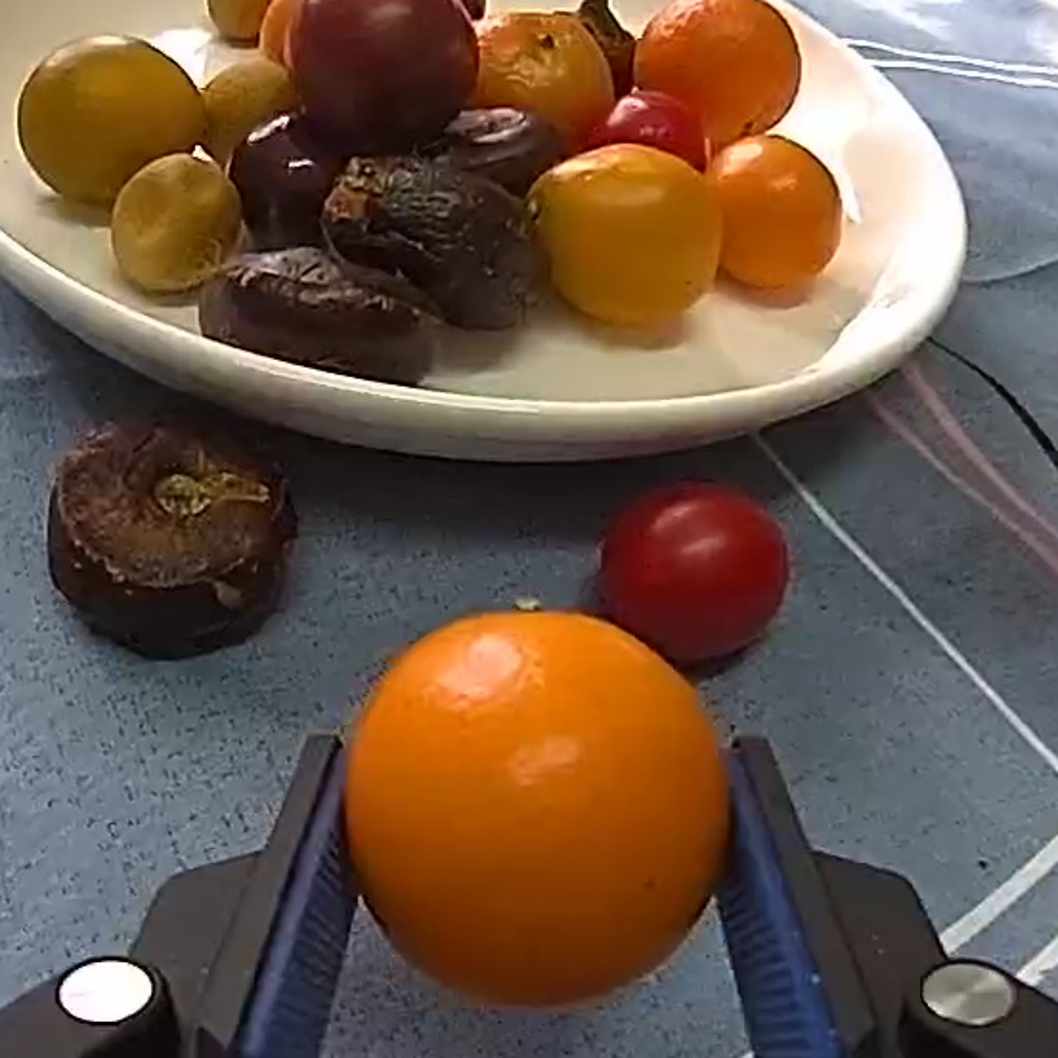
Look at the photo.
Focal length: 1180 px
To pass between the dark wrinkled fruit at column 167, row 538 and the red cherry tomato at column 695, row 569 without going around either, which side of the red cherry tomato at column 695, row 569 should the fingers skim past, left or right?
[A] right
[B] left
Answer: B
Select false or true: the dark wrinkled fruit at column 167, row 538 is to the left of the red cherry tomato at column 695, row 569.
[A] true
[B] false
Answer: A
